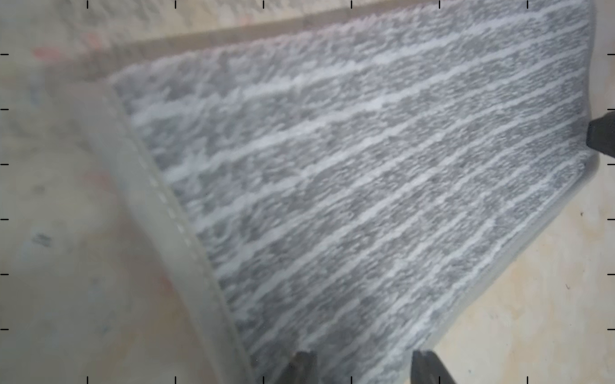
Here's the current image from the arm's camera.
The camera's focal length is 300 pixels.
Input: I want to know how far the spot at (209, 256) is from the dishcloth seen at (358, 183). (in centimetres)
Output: Approx. 5.3 cm
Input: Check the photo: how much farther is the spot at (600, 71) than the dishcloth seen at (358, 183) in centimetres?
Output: Approx. 9.8 cm
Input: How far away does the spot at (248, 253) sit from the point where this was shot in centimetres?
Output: Approx. 9.5 cm
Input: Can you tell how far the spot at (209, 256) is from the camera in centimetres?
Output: Approx. 9.1 cm
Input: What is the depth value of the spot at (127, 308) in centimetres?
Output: Approx. 9.1 cm
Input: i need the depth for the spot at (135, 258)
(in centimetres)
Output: Approx. 9.2 cm
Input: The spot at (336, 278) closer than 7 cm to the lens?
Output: No
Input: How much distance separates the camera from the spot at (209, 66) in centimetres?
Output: Approx. 8.9 cm
